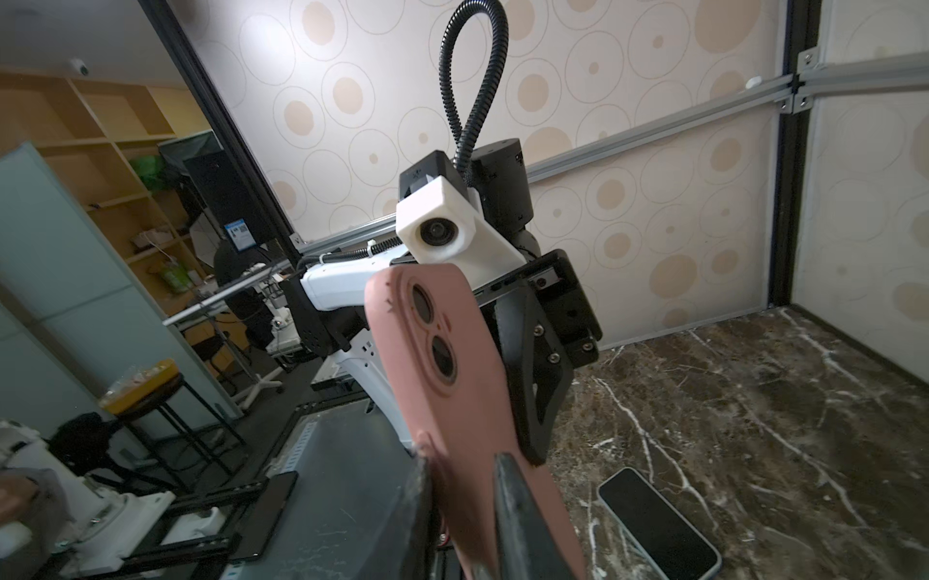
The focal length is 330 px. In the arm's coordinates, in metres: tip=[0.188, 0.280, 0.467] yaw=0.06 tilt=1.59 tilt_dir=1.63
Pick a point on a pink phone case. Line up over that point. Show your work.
Pink phone case: pixel (456, 412)
Where the gripper would land: (460, 472)
Offset right in the picture ≈ 0.001 m
Offset up in the picture ≈ 0.015 m
Picture right, in the arm's axes = (cos(yaw), sin(yaw)) = (cos(0.06), sin(0.06)) = (0.998, 0.060)
Picture up, in the arm's axes = (-sin(yaw), cos(yaw)) = (-0.060, 0.998)
Move = offset right × picture right + offset up × picture up = 0.001 × (0.998, 0.060) + 0.015 × (-0.060, 0.998) = (0.000, 0.015) m
Target = tip + move = (0.188, 0.280) + (0.000, 0.015) = (0.188, 0.295) m
Length of the move = √(0.000² + 0.015²) = 0.015 m
Already lined up (within 0.02 m)? 0.015 < 0.02, so yes
